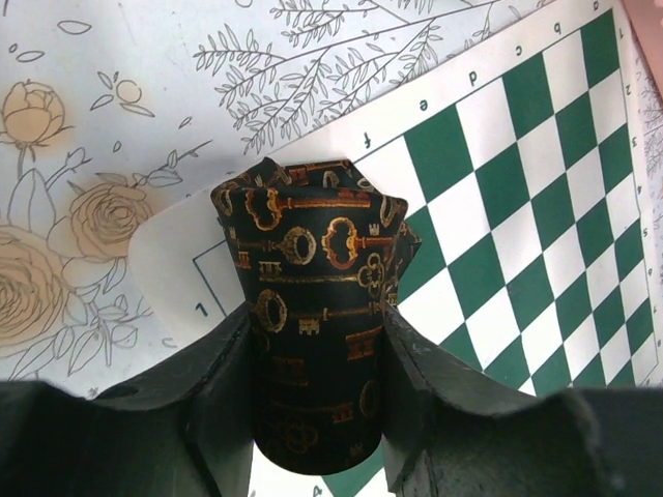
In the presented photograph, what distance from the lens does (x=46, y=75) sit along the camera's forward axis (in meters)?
0.136

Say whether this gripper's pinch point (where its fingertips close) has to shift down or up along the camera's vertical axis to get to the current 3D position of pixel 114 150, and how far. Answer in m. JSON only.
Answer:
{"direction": "up", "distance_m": 0.053}

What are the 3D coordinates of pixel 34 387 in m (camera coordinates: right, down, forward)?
(-0.023, 0.011, 0.034)

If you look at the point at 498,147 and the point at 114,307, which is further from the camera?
the point at 498,147

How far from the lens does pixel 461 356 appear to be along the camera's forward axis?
0.254m

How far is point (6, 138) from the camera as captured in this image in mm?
133

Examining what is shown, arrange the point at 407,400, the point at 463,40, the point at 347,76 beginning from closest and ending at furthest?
the point at 407,400 < the point at 347,76 < the point at 463,40

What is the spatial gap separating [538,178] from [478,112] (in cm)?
6.4

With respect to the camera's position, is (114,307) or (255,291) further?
(114,307)

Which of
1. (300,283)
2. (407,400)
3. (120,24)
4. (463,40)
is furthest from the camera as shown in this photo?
(463,40)

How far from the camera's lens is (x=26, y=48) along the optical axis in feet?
0.435

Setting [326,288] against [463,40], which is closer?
[326,288]

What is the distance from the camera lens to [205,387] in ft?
0.248

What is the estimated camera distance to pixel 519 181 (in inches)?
10.16

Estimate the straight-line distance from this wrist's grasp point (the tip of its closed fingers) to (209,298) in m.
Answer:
0.049

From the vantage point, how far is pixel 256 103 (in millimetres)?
172

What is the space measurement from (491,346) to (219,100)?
20.5cm

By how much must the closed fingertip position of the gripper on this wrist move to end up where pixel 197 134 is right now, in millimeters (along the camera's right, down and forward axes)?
(-44, -62, 13)

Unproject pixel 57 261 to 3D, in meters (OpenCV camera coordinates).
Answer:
(-0.091, 0.004, 0.145)

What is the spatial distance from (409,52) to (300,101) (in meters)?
0.062

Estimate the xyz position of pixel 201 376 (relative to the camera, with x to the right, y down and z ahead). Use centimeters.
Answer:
(-2.4, 2.4, 8.1)

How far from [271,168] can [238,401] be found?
0.269 feet

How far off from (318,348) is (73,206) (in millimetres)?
98

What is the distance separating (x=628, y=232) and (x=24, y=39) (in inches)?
14.69

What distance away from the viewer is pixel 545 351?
11.69 inches

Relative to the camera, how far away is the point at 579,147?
11.14 inches

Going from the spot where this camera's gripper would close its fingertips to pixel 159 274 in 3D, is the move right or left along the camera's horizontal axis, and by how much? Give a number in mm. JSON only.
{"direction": "left", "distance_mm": 59}
